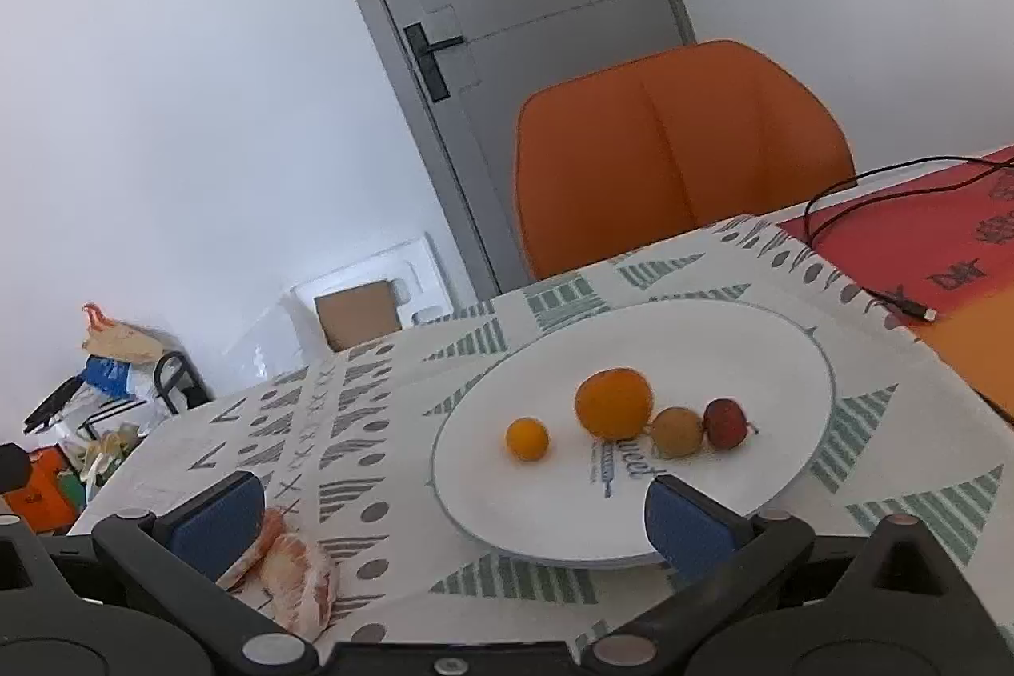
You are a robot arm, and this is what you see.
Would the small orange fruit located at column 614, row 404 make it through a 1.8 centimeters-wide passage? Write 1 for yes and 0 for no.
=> 0
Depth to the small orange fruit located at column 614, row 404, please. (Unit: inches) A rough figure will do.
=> 12 inches or so.
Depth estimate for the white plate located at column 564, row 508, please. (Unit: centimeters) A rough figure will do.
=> About 29 centimeters.
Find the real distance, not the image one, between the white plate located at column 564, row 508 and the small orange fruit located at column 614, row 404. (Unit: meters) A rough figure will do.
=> Roughly 0.06 meters.
